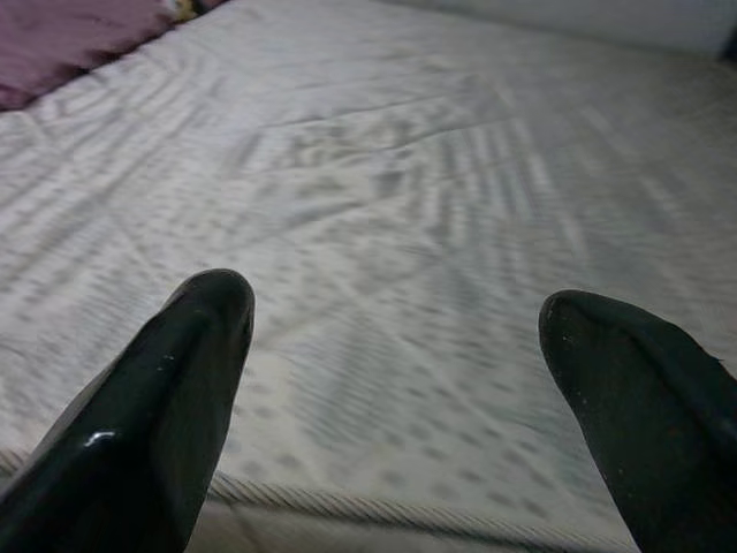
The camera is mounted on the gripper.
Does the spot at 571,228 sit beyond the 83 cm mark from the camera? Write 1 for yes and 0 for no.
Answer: 0
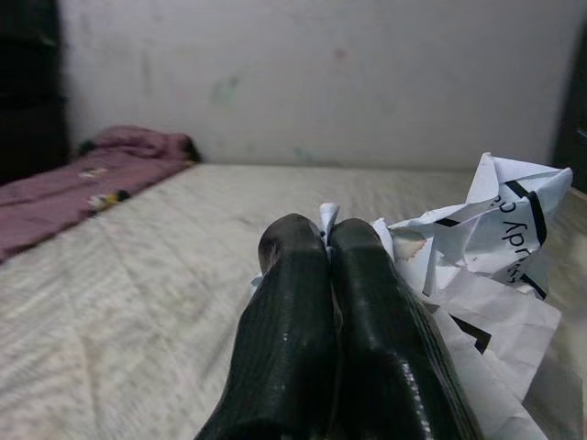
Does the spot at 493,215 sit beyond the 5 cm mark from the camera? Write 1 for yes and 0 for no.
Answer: 1
